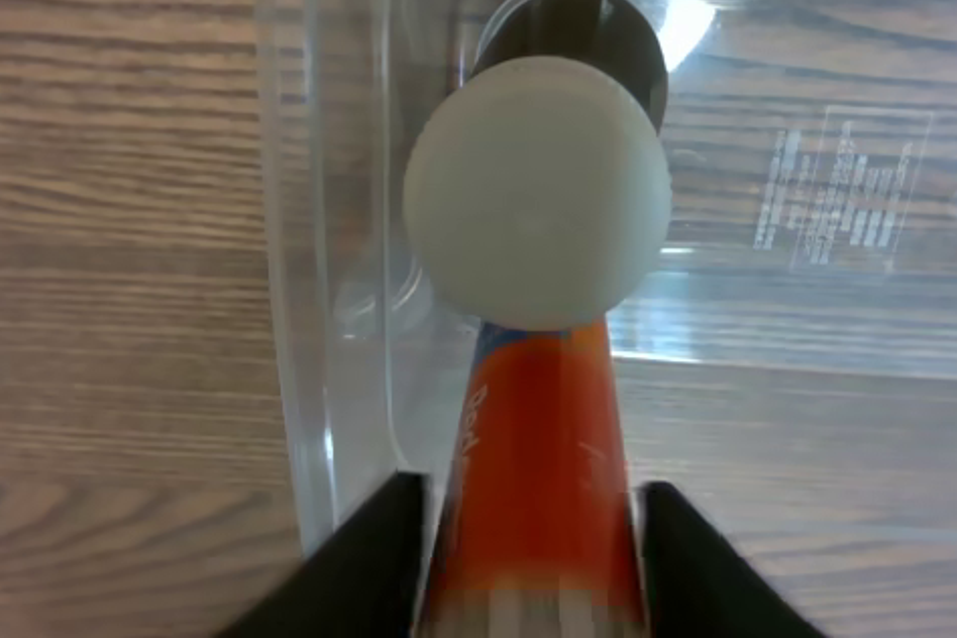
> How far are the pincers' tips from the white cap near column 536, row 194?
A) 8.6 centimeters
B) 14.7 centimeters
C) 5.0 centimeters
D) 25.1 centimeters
C)
